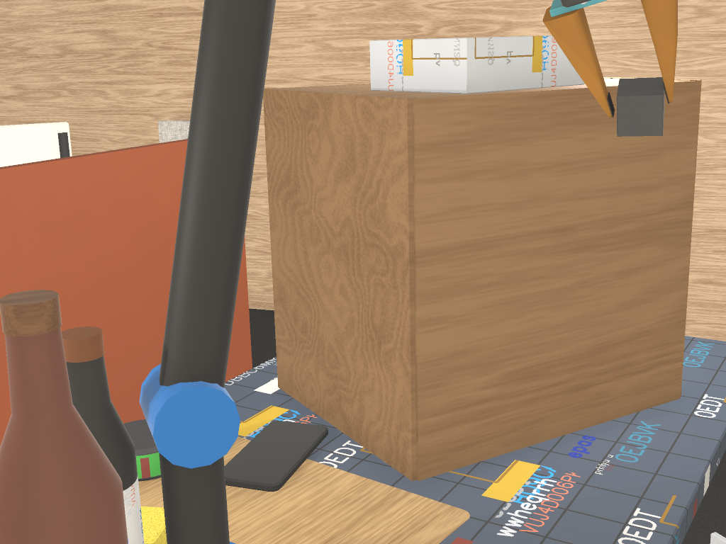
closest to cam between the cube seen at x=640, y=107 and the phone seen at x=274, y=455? The cube
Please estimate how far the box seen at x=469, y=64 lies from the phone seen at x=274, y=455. 44.6 centimetres
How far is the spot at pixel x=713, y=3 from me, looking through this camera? 290.3 centimetres
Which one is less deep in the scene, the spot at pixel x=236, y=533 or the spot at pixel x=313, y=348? The spot at pixel x=236, y=533
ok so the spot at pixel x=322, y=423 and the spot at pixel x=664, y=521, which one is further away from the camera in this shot The spot at pixel x=322, y=423
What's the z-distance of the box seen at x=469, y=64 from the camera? 86.2 centimetres
